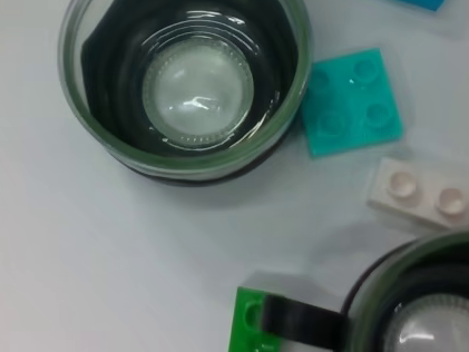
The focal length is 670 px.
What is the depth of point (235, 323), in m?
0.219
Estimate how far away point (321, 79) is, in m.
0.239
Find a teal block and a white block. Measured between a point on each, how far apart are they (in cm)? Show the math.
Teal block: pixel (352, 103), depth ≈ 23.5 cm
White block: pixel (423, 191), depth ≈ 22.5 cm
Gap across the image ≈ 3.6 cm
Depth gap = 23.5 - 22.5 = 1.0 cm
Straight-line distance = sqrt(gap across the image^2 + depth gap^2) = sqrt(3.6^2 + 1.0^2) = 3.7 cm
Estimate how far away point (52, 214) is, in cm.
24.1
